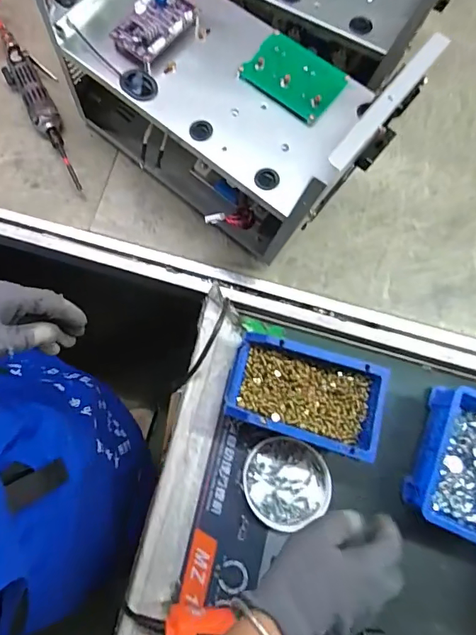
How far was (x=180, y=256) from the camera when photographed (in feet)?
2.022

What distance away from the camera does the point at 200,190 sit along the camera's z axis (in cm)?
59.9

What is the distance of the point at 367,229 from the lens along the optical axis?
0.656 metres

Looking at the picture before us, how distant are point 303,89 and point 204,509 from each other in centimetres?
49.8

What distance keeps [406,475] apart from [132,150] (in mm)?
559

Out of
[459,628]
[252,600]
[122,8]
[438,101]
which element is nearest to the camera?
[252,600]

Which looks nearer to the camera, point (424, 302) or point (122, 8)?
point (122, 8)

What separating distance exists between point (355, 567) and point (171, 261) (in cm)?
39.4

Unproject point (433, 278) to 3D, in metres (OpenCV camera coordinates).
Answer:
(0.259, -0.064, 0.661)

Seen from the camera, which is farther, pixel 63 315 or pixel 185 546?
pixel 185 546

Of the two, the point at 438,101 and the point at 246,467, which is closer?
the point at 246,467

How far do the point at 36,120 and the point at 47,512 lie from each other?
51.6 cm

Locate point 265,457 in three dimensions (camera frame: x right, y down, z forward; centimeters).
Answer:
(2.3, 16.1, 57.3)

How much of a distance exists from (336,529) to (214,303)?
27.7 centimetres

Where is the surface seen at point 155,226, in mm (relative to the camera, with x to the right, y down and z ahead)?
(-126, -137, 614)

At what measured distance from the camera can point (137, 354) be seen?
1252mm

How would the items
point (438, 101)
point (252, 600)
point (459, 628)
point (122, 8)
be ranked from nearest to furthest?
1. point (252, 600)
2. point (122, 8)
3. point (459, 628)
4. point (438, 101)

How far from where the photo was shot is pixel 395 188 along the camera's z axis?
0.666 metres

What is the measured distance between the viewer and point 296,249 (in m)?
0.634

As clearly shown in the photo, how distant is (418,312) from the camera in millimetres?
649

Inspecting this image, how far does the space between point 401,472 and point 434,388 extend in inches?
4.32

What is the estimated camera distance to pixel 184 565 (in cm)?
55.1

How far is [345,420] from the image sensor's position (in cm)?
54.4
